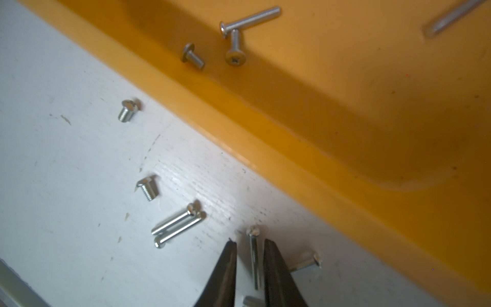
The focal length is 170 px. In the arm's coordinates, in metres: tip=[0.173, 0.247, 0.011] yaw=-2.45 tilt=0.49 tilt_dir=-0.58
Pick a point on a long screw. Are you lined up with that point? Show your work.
Long screw: pixel (190, 211)
Going straight down, the gripper lands at: (248, 247)
Error right in the image ≈ -0.034 m
Error up in the image ≈ 0.018 m
Image right, in the arm's axes = (cos(yaw), sin(yaw)) = (cos(-2.45), sin(-2.45)) = (-0.770, -0.638)
Image up, in the arm's axes = (-sin(yaw), cos(yaw)) = (0.638, -0.770)
Move = error right × image right + error up × image up = -0.034 × (-0.770, -0.638) + 0.018 × (0.638, -0.770) = (0.038, 0.008) m
New position = tip + move = (0.173, 0.247) + (0.038, 0.008) = (0.211, 0.255) m
Distance to move = √(0.038² + 0.008²) = 0.039 m
Lined up (within 0.02 m)? 0.039 ≥ 0.02, so no
